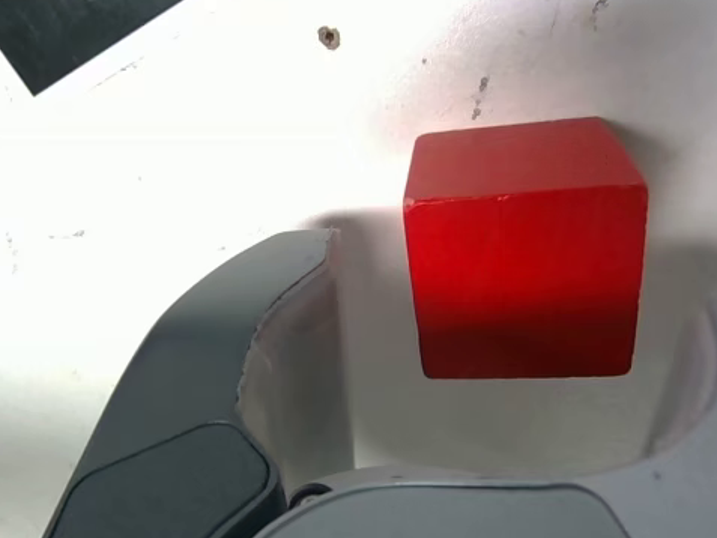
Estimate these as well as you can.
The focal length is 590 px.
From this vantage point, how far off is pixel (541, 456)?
18.0 cm
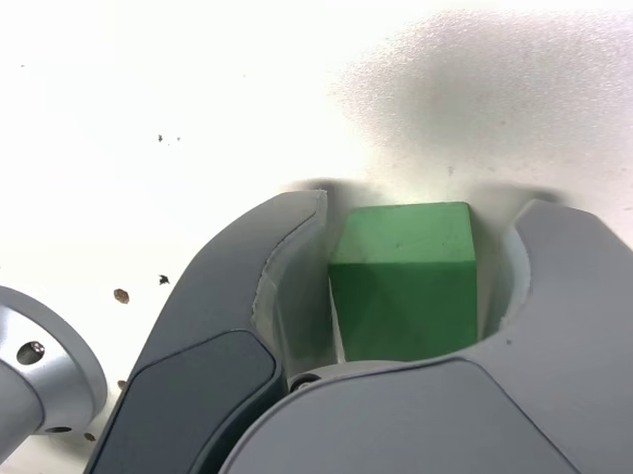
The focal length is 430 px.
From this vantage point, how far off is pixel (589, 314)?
6.6 cm
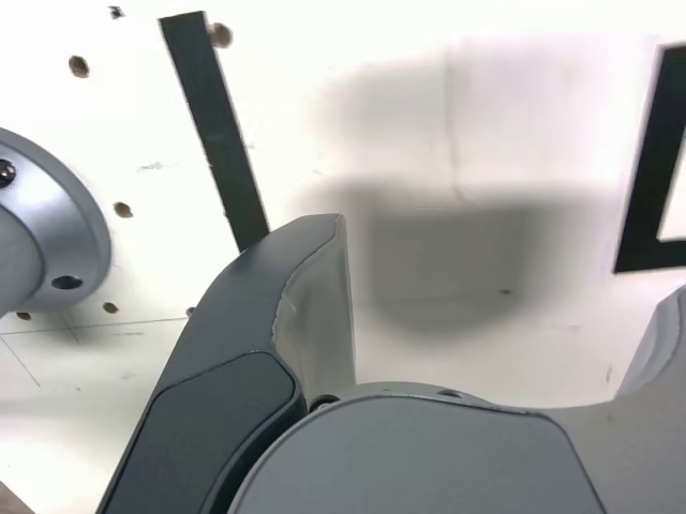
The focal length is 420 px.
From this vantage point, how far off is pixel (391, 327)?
24.2 cm
